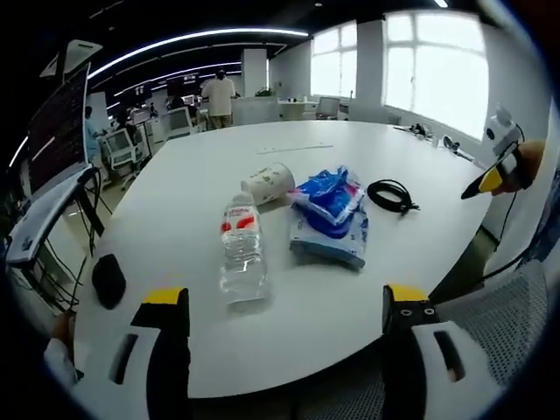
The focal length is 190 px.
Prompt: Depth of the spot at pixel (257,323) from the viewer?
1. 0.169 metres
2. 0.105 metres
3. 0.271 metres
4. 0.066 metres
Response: 1

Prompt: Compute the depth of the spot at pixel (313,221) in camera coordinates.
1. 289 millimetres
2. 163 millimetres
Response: 1

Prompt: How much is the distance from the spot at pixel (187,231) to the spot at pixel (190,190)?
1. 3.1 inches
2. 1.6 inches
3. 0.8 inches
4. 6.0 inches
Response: 4

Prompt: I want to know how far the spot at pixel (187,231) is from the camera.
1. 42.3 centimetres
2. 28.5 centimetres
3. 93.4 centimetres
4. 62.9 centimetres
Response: 2

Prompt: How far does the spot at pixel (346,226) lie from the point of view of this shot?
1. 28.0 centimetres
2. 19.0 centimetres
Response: 1

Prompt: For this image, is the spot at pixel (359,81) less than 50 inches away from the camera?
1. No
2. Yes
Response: 1

